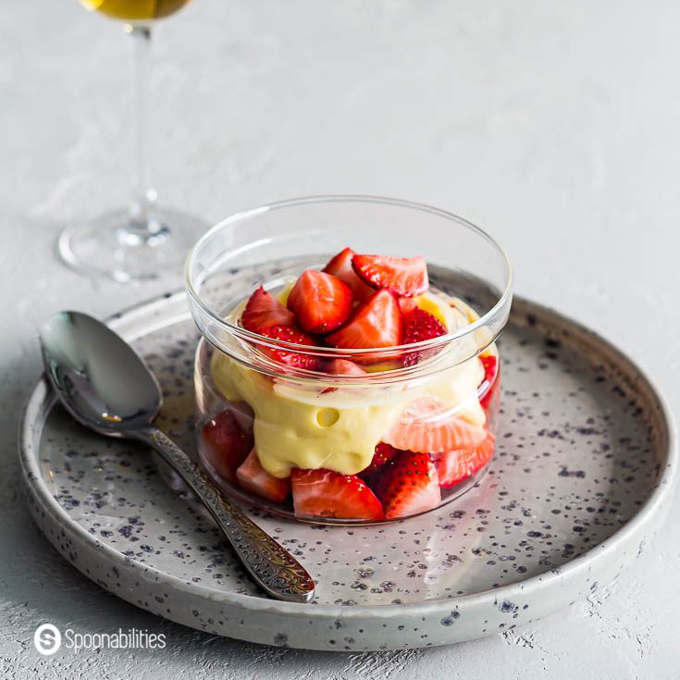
Input: Report the depth value at the metal spoon at (131,414). (in centimeters) Round it.
Output: About 51cm.
Input: Need to know the nearer one: the clear glass bowl rim at (331,350) or the wine glass stem at (142,137).
Output: The clear glass bowl rim is closer to the camera.
Input: Find the true width of the glass bowl at (363,410). (in centimeters) Round it.
Output: 9cm, roughly.
Input: From the clear glass bowl rim at (331,350), how far is the glass bowl at (363,410), in centimeters? Round it.
Output: It's about 2cm.
